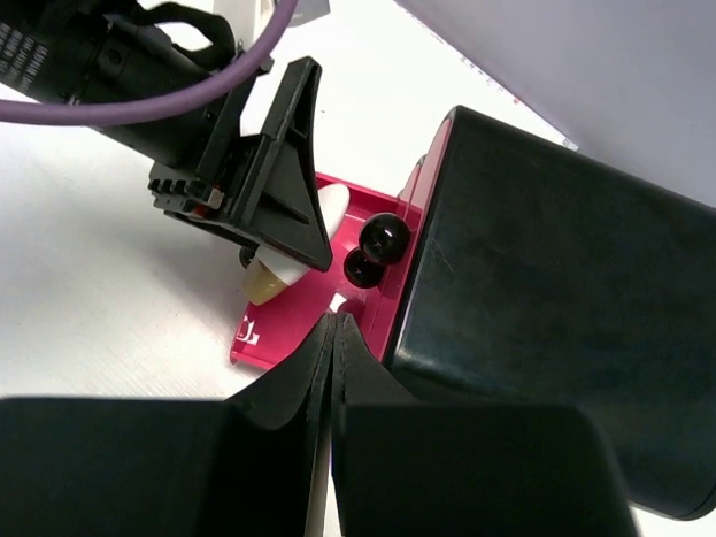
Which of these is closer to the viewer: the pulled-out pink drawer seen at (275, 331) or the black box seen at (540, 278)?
the black box
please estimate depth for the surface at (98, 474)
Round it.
The depth is 3 cm.
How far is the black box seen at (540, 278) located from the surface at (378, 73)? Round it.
Close to 33 cm.
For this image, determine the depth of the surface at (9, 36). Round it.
Close to 18 cm.
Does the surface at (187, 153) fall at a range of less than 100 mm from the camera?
nope
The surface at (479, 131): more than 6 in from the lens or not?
yep
